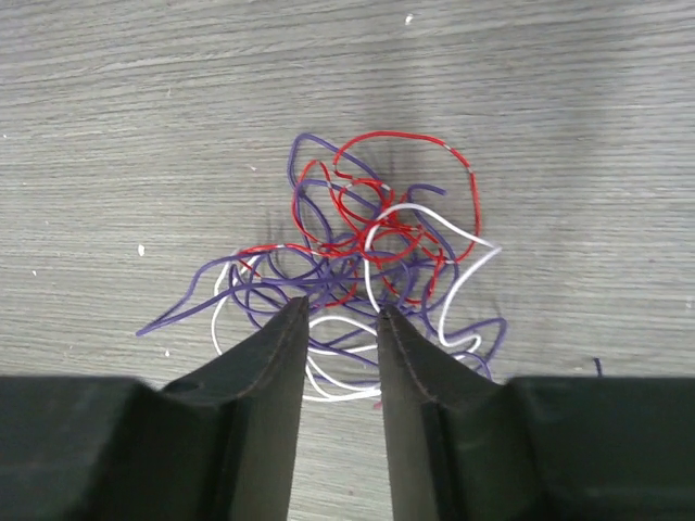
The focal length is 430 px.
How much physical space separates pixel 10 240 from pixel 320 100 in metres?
0.21

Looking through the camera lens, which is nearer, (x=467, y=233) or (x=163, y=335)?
(x=467, y=233)

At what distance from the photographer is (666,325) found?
6.88 inches

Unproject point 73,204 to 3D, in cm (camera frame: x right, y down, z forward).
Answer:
(-15.0, -3.0, 23.0)

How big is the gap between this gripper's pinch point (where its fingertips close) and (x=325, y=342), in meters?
0.07

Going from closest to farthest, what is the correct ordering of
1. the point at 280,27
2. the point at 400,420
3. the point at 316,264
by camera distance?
the point at 400,420 → the point at 280,27 → the point at 316,264

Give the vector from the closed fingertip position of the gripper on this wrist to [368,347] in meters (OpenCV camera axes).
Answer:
(0.012, 0.025, 0.061)

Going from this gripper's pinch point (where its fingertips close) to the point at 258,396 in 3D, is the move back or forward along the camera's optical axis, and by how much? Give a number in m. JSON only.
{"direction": "back", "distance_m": 0.082}

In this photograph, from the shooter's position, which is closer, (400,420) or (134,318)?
(400,420)

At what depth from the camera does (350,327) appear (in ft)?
0.69

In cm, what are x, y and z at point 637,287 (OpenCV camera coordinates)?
(11.9, 1.1, 17.3)

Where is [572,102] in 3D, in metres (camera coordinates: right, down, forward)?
(0.085, -0.060, 0.160)

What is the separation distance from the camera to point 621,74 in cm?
15.4

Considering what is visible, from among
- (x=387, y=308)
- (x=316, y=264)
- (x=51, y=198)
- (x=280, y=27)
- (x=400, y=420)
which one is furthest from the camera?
(x=51, y=198)

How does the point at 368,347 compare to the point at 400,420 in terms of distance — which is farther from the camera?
the point at 368,347

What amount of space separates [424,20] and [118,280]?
0.20 metres

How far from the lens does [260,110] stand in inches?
7.47

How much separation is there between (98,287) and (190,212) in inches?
3.18

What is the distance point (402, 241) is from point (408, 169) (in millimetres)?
32

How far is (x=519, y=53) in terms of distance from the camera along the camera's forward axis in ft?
0.52

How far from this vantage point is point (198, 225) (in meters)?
0.21

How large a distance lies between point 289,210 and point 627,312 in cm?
15.4

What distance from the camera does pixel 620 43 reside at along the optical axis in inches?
5.95

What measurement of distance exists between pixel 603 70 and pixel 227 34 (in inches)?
5.97

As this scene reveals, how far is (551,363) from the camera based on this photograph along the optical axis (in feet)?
0.63

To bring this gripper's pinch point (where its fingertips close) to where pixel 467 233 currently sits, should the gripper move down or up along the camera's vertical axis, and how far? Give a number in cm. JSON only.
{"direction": "up", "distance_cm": 2.9}

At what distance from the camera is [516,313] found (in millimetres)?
188
